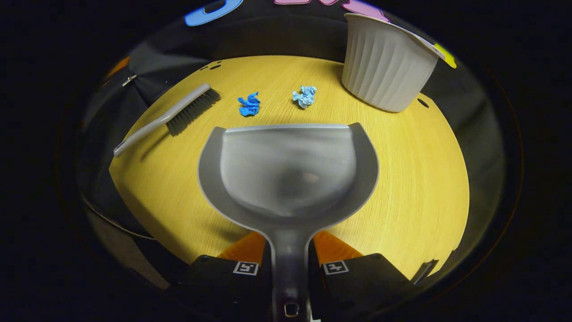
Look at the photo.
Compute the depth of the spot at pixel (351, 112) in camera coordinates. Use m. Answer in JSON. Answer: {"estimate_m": 0.234}
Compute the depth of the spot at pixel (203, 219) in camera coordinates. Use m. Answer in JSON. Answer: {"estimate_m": 0.154}
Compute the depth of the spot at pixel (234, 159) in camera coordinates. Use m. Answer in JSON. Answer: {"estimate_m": 0.176}
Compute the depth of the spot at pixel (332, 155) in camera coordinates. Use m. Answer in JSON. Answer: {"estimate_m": 0.173}
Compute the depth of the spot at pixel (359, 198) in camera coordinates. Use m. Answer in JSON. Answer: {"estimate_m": 0.126}
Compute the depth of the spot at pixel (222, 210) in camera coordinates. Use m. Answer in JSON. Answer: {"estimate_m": 0.118}
